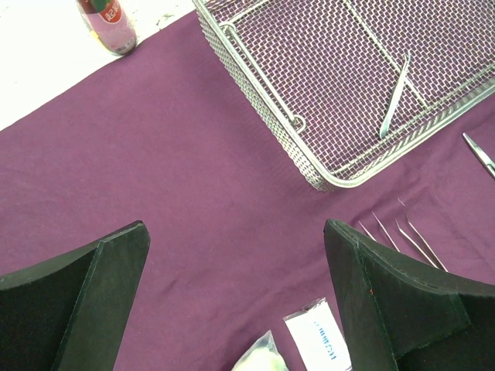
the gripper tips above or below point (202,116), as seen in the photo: below
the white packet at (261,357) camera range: 27.4 cm
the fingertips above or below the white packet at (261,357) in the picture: above
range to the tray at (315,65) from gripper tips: 25.8 cm
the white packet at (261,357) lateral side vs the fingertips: right
